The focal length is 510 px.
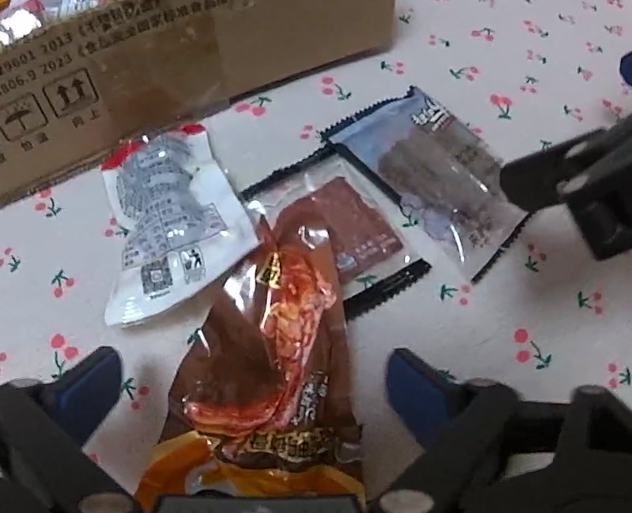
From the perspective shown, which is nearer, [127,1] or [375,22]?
[127,1]

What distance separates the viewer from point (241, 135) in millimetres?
232

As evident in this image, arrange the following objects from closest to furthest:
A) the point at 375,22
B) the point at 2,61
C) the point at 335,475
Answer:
the point at 335,475 → the point at 2,61 → the point at 375,22

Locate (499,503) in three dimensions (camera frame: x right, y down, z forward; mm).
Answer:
(26, 33, 61)

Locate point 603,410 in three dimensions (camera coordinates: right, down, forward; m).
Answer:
(0.057, 0.030, 0.085)

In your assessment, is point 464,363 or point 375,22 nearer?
point 464,363

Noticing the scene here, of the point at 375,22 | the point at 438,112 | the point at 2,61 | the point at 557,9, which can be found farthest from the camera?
the point at 557,9

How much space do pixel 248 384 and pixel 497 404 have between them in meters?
0.073

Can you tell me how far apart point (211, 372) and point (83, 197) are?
12.1 cm

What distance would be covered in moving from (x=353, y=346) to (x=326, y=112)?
4.62 inches

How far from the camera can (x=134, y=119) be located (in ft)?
0.706

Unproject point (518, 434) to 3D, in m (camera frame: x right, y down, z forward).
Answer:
(0.040, 0.035, 0.090)

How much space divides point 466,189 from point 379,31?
0.346ft

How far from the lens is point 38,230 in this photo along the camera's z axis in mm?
206

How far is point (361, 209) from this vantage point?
0.681 ft

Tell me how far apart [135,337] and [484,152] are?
0.161 metres

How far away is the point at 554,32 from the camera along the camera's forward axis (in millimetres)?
284

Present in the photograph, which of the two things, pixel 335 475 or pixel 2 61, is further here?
pixel 2 61

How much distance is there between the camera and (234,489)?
0.422ft

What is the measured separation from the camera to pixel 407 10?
28.6 cm

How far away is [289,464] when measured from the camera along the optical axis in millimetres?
132

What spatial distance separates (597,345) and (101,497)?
0.612 ft

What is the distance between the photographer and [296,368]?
143 mm
